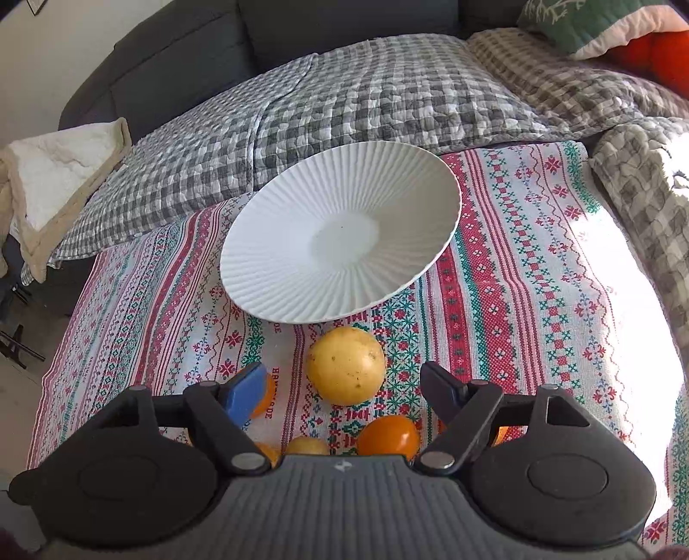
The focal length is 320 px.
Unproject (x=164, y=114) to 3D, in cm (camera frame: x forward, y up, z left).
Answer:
(79.7, 56.9, 56.7)

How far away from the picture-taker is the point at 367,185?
11.71 inches

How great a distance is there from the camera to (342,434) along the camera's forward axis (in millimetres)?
192

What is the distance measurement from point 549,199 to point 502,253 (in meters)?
0.082

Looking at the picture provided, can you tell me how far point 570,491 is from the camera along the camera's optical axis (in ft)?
0.125

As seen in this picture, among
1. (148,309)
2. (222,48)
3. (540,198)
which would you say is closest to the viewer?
(540,198)

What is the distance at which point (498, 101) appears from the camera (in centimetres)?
27.5

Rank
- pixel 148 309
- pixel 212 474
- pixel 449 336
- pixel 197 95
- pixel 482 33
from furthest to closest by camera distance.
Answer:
pixel 197 95 → pixel 482 33 → pixel 148 309 → pixel 449 336 → pixel 212 474

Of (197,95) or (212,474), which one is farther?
(197,95)

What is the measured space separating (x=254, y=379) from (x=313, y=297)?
0.118m

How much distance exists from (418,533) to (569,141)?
33.8cm

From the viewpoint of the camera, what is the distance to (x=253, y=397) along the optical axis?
11.7cm

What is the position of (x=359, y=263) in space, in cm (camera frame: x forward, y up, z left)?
(26.1, 2.4, -1.4)

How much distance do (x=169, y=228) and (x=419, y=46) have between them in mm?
566

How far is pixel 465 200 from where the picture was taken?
0.267m

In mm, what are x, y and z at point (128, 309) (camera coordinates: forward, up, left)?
(363, -22, 288)

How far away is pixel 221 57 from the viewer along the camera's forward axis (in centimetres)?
68.7

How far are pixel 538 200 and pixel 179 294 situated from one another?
1.237 feet

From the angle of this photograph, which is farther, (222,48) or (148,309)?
(222,48)

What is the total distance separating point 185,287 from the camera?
33.6 cm

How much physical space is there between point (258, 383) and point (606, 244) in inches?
10.38

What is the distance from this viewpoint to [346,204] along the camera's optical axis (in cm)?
30.5

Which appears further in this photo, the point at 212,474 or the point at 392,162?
the point at 392,162
